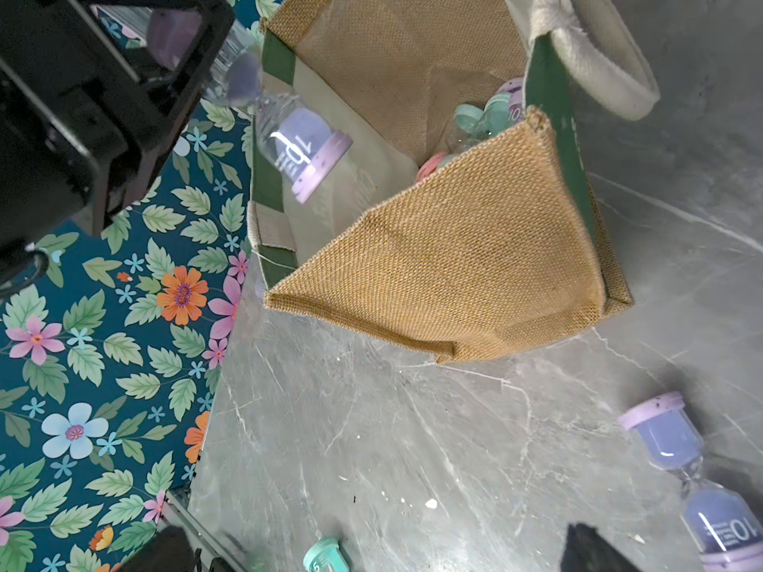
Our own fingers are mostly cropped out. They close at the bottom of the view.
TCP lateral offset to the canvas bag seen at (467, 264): 6.3cm right.
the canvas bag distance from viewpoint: 23.9cm.
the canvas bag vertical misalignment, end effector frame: 1.6cm up.
